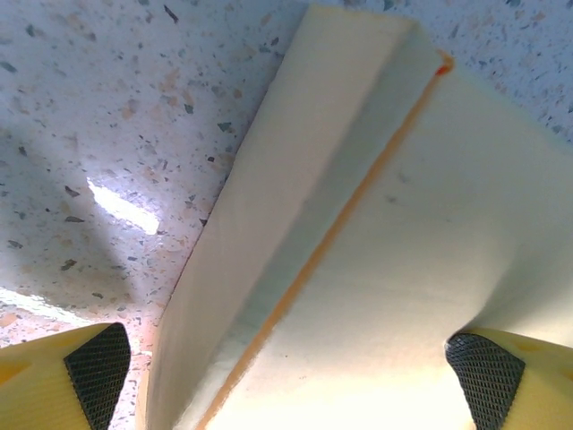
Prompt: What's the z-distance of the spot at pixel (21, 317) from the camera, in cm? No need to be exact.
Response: 9 centimeters

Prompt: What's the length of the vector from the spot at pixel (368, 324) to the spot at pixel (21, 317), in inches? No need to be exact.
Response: 4 inches

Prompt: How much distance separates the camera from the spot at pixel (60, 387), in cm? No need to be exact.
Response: 7 centimeters

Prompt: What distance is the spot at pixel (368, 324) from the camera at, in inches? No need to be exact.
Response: 3 inches

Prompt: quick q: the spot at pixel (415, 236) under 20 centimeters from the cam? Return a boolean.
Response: true

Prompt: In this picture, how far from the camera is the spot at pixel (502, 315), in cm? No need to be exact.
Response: 10 centimeters

